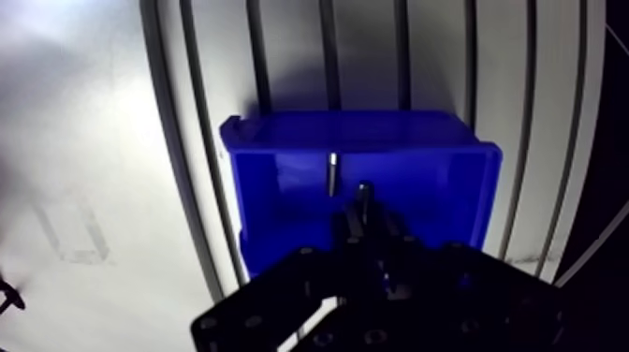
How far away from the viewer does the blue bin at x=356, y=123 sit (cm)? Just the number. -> 22.3
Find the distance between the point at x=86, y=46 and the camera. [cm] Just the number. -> 23.5
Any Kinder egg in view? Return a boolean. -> false
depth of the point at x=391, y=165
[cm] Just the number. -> 26.2
